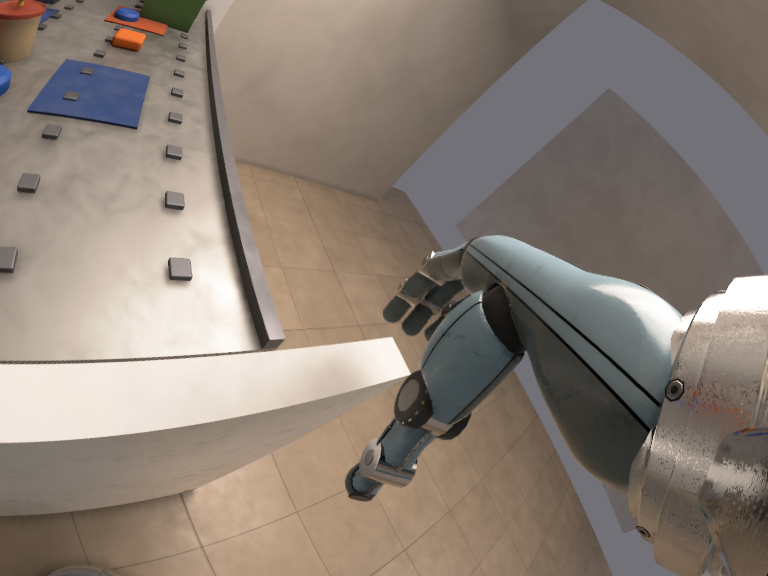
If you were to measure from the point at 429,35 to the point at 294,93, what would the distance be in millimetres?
1011

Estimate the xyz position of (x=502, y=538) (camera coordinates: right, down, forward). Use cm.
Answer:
(73.9, 156.2, 156.1)

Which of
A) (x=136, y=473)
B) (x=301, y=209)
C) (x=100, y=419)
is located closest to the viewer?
(x=100, y=419)

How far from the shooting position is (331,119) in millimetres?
2154

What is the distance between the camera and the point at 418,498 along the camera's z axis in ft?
4.68

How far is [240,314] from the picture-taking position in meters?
0.31

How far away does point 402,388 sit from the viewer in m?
0.13

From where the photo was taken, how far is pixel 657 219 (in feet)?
9.26

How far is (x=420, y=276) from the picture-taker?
21.3cm

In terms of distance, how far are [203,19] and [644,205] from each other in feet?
13.90

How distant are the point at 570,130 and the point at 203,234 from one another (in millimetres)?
4535

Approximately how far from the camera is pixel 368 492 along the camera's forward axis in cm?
12.9

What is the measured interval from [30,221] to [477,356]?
1.254 feet

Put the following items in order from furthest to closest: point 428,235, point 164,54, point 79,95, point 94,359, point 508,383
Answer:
point 428,235, point 508,383, point 164,54, point 79,95, point 94,359

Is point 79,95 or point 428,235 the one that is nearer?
point 79,95

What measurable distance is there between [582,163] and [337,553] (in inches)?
173.86

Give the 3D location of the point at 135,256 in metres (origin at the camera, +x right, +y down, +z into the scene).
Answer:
(-0.241, -0.031, 0.258)

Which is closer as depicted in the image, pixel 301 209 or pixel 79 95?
pixel 79 95

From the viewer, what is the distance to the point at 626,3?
4.569 feet

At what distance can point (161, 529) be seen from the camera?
679 millimetres

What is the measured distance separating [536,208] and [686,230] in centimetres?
195.2

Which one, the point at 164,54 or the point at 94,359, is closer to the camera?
the point at 94,359

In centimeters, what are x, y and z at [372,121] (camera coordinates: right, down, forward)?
(-8.8, -127.9, 232.7)
